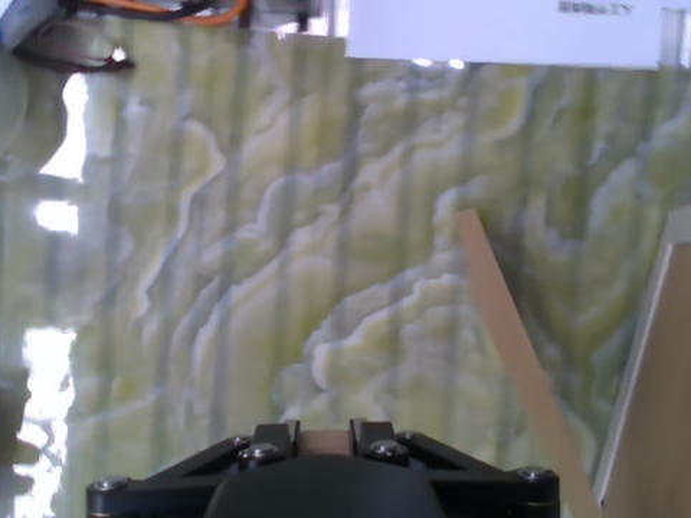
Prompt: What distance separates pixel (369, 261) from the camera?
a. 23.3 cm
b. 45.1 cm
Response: b

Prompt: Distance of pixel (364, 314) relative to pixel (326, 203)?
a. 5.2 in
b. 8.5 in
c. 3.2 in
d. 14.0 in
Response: c

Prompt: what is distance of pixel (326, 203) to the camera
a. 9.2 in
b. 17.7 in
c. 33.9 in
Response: b

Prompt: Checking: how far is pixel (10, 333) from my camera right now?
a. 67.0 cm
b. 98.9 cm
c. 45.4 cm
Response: c

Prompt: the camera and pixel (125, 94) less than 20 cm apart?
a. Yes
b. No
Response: b

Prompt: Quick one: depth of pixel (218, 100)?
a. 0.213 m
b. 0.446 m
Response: b

